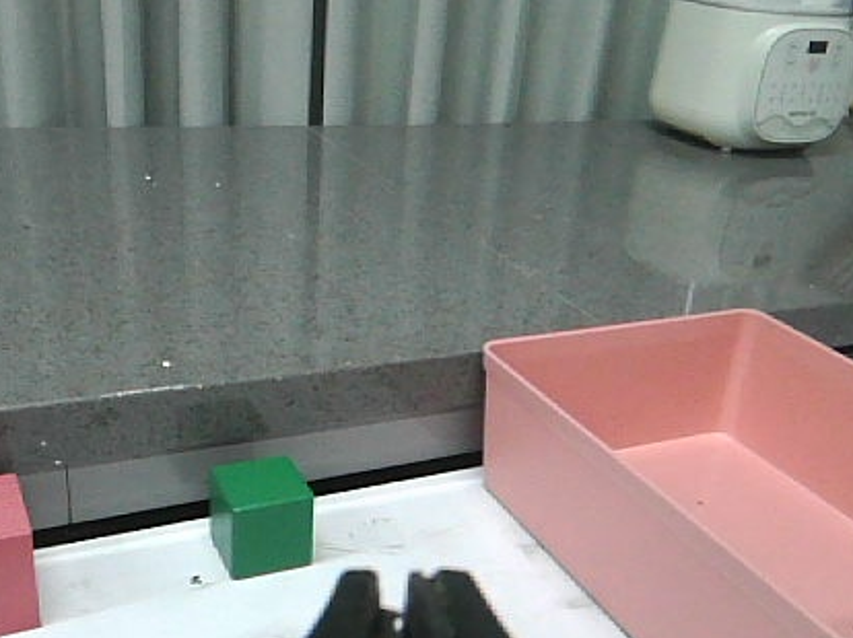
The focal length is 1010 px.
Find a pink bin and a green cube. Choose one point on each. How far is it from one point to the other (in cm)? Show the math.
Pink bin: at (837, 560), depth ≈ 64.4 cm
Green cube: at (260, 499), depth ≈ 56.7 cm
Offset in the image plane ≈ 35.7 cm
Depth offset = 64.4 - 56.7 = 7.7 cm
Distance = √(offset in the image plane² + depth offset²) = √(35.7² + 7.7²) = 36.5 cm
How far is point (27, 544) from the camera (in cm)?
50.4
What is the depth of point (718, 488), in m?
0.71
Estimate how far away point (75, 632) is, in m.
0.53
